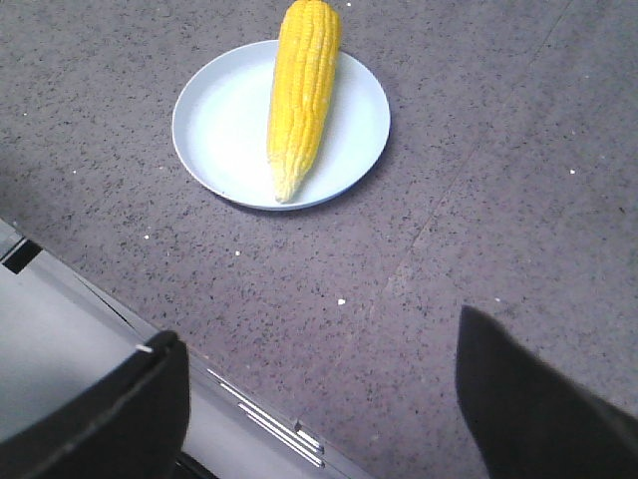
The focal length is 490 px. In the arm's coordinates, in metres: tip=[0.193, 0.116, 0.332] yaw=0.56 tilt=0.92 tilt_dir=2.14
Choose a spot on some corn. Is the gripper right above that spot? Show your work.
Corn: at (311, 25)
Going straight down, the gripper lands at: (336, 470)
Error right in the image ≈ -0.009 m
Error up in the image ≈ 0.323 m
Image right, in the arm's axes = (cos(yaw), sin(yaw)) = (cos(0.56), sin(0.56)) = (0.847, 0.531)
Image up, in the arm's axes = (-sin(yaw), cos(yaw)) = (-0.531, 0.847)
Move = error right * image right + error up * image up = -0.009 * (0.847, 0.531) + 0.323 * (-0.531, 0.847) = (-0.179, 0.269) m
New position = tip + move = (0.193, 0.116) + (-0.179, 0.269) = (0.014, 0.385) m
Length of the move = sqrt((-0.179)^2 + 0.269^2) = 0.323 m
Lined up (within 0.02 m)? 0.323 >= 0.02, so no
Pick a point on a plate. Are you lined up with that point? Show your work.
Plate: at (220, 114)
Going straight down, the gripper lands at: (336, 470)
Error right in the image ≈ -0.093 m
Error up in the image ≈ 0.285 m
Image right, in the arm's axes = (cos(yaw), sin(yaw)) = (cos(0.56), sin(0.56)) = (0.847, 0.531)
Image up, in the arm's axes = (-sin(yaw), cos(yaw)) = (-0.531, 0.847)
Move = error right * image right + error up * image up = -0.093 * (0.847, 0.531) + 0.285 * (-0.531, 0.847) = (-0.230, 0.192) m
New position = tip + move = (0.193, 0.116) + (-0.230, 0.192) = (-0.037, 0.308) m
Length of the move = sqrt((-0.230)^2 + 0.192^2) = 0.300 m
Lined up (within 0.02 m)? 0.300 >= 0.02, so no
